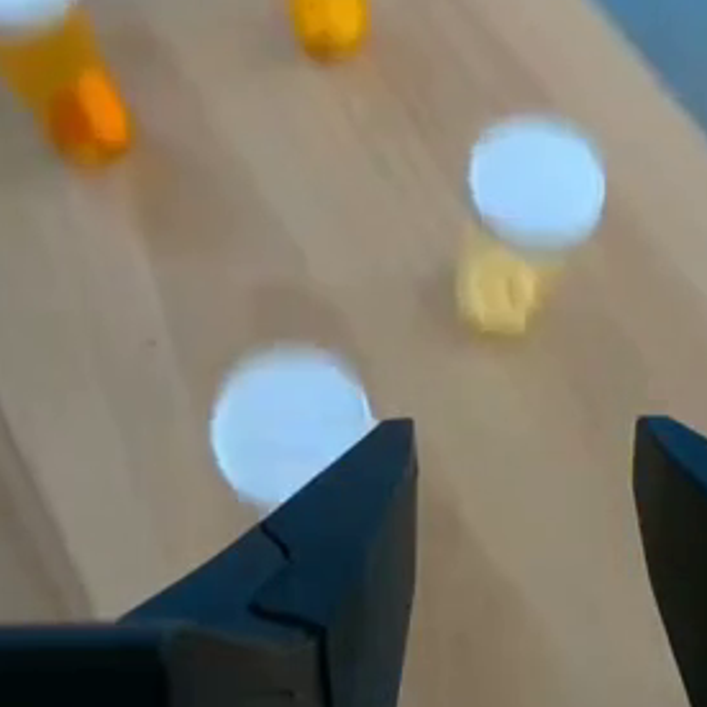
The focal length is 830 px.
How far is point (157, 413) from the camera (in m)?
0.195
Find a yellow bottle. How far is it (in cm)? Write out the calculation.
Pixel: (536, 183)
Opposite edges: (478, 220), (590, 234)
Size in pixels = sqrt((590 - 478)^2 + (234 - 220)^2) = 113 px
Real size ≈ 2.1 cm
Distance = focal length * real size / size in pixels = 830 * 2.1 / 113 = 15.4 cm
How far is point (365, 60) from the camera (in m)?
0.237
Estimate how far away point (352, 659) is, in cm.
6.7
